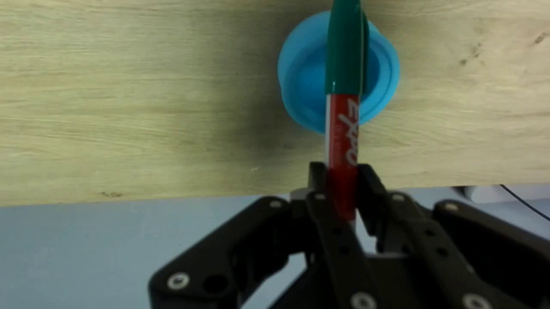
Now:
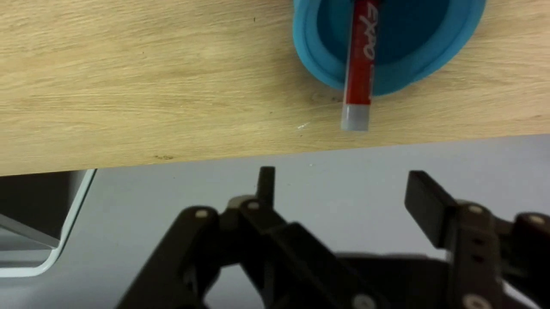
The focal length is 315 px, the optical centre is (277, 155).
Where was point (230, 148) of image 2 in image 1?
[185, 187]
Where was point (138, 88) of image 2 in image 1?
[113, 119]
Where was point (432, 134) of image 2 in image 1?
hidden
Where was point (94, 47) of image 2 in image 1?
[85, 76]
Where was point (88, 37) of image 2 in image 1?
[83, 67]
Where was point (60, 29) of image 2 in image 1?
[58, 56]
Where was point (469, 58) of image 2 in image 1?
[381, 123]
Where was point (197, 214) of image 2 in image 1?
on the gripper
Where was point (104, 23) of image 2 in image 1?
[104, 58]
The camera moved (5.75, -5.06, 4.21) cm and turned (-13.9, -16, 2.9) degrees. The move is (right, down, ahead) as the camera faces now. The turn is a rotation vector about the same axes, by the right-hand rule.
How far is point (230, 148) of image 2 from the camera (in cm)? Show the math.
In image 1: (185, 187)
Lens distortion: small
Corrected for the turn = (185, 187) rotated by (13.9, 16, -2.9) degrees = (275, 112)
Parallax in x = 275 - 230 = 45 px
Pixels from centre = 275 - 277 = -2 px
Depth = (focal length * move right - pixels from centre * move ahead) / parallax = (315 * 5.75 - (-2) * 4.21) / 45 = (1811.25 - (-8.42)) / 45 = 1819.67 / 45 = 40.4 cm
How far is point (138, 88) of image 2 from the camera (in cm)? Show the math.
In image 1: (113, 119)
Lens distortion: small
Corrected for the turn = (113, 119) rotated by (13.9, 16, -2.9) degrees = (204, 51)
Parallax in x = 204 - 138 = 66 px
Pixels from centre = 204 - 277 = -73 px
Depth = (focal length * move right - pixels from centre * move ahead) / parallax = (315 * 5.75 - (-73) * 4.21) / 66 = (1811.25 - (-307.33)) / 66 = 2118.58 / 66 = 32.1 cm
